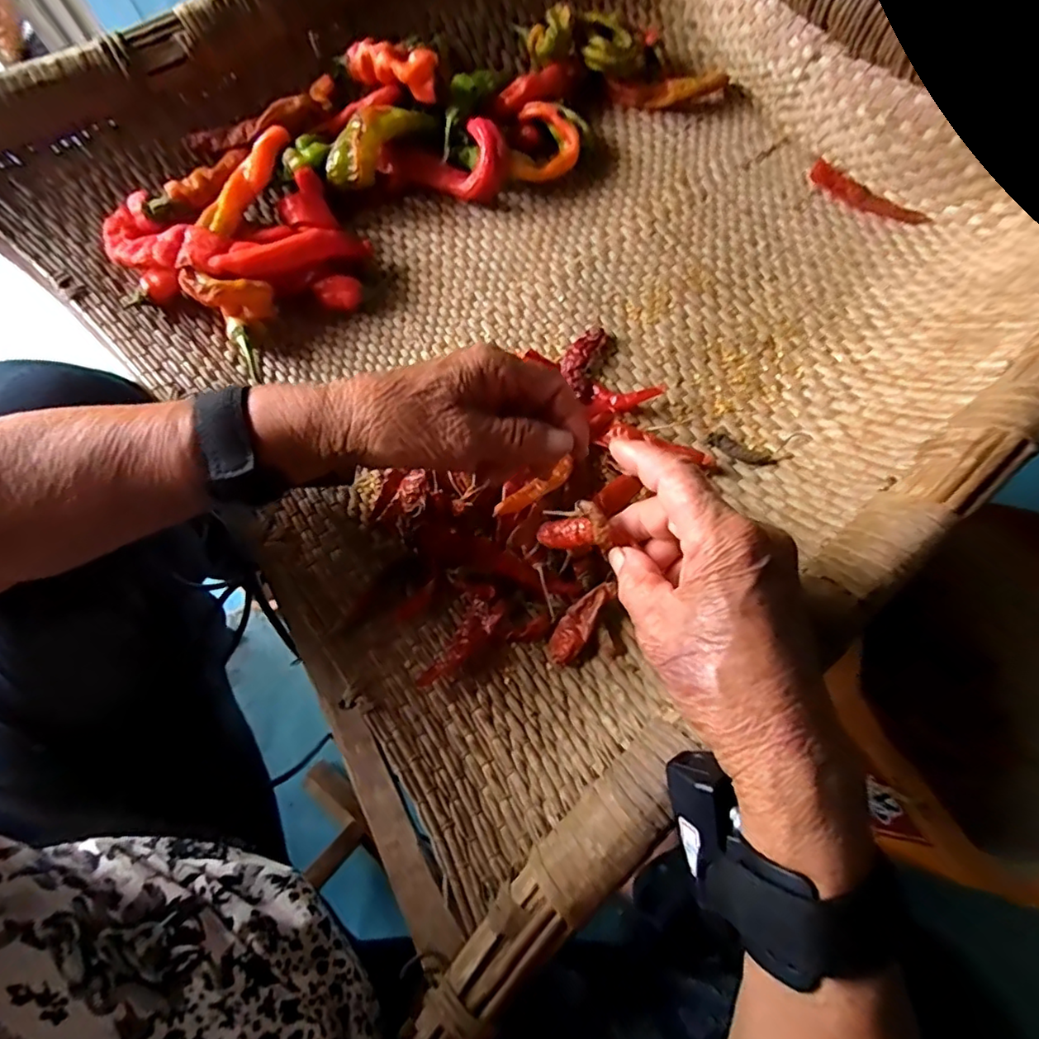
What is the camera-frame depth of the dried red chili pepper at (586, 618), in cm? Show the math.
Edge pixels: (605, 581), (555, 665)
Real size across the line of sight ~ 5.9 cm
Size in pixels = sqrt((605 - 555)**2 + (665 - 581)**2) = 98 px
Focal length ~ 570 px
Depth = focal length * real size / size in pixels = 570 * 5.9 / 98 = 34.3 cm
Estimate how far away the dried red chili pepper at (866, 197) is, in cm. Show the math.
Edge pixels: (815, 161), (930, 223)
Real size across the line of sight ~ 10.7 cm
Size in pixels = sqrt((930 - 815)**2 + (223 - 161)**2) = 131 px
Depth = focal length * real size / size in pixels = 570 * 10.7 / 131 = 46.6 cm
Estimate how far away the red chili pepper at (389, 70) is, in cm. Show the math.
Edge pixels: (345, 53), (435, 81)
Real size across the line of sight ~ 7.3 cm
Size in pixels = sqrt((435 - 345)**2 + (81 - 53)**2) = 94 px
Depth = focal length * real size / size in pixels = 570 * 7.3 / 94 = 44.3 cm
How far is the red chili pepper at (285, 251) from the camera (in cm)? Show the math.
Edge pixels: (203, 270), (362, 239)
Real size across the line of sight ~ 11.5 cm
Size in pixels = sqrt((362 - 203)**2 + (270 - 239)**2) = 162 px
Depth = focal length * real size / size in pixels = 570 * 11.5 / 162 = 40.5 cm
